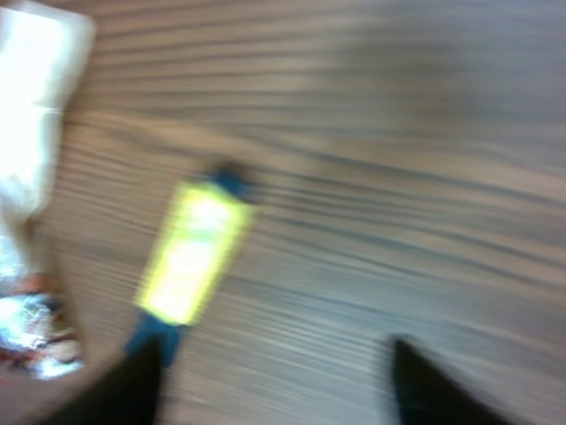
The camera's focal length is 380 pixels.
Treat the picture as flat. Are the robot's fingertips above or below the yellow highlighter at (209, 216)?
below
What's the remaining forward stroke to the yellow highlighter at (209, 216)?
about 8.1 cm
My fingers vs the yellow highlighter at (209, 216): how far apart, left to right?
left 3.2 cm
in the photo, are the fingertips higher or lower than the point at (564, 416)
higher
